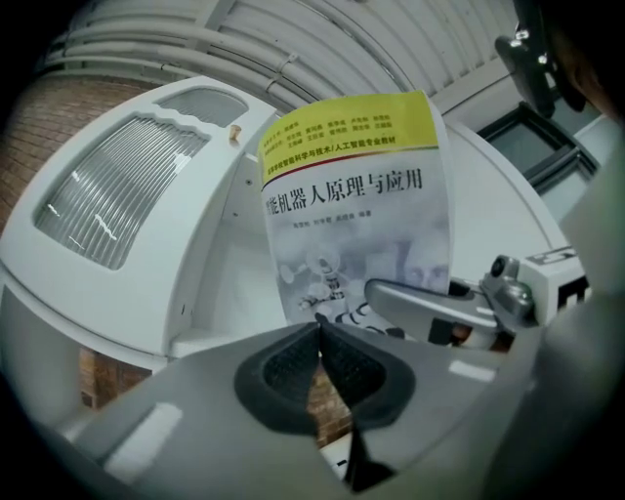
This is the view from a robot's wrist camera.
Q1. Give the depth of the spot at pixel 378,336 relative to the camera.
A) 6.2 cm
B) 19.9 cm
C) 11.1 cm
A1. A

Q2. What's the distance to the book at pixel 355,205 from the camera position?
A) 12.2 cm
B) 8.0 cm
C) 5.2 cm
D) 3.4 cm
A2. A

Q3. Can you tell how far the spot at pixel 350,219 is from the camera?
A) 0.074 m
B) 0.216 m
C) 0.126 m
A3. C

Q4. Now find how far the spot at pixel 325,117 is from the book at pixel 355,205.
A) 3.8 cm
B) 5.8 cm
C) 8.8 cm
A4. C

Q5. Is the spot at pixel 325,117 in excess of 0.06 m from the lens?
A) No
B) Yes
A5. B

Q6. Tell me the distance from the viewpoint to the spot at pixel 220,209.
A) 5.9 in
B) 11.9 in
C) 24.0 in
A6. B

